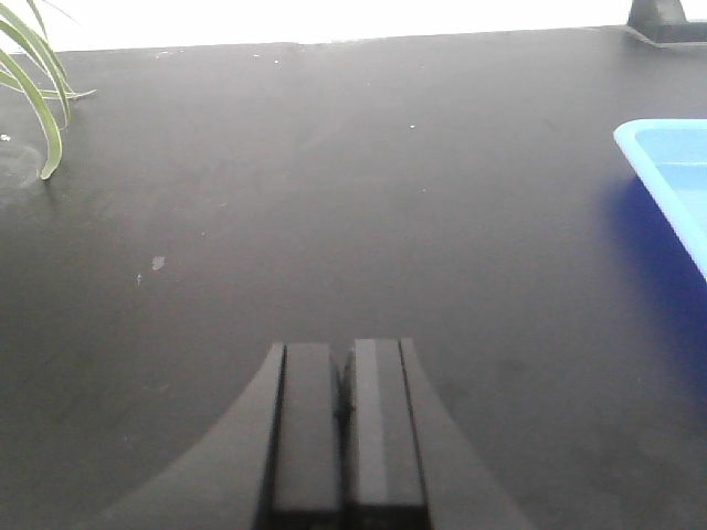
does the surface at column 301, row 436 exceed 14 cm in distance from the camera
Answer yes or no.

No

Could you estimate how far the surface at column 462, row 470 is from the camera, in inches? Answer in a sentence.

From the viewpoint of this photo, the surface at column 462, row 470 is 3.0 in away.

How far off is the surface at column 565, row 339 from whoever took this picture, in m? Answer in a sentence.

Looking through the camera, the surface at column 565, row 339 is about 0.299 m away.

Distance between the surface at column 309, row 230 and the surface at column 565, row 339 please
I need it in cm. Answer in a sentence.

The surface at column 309, row 230 and the surface at column 565, row 339 are 18.5 cm apart.

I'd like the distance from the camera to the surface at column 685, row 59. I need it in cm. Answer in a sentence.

The surface at column 685, row 59 has a depth from the camera of 62.5 cm.

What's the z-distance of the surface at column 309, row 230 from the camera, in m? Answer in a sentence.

The distance between the lens and the surface at column 309, row 230 is 0.395 m.

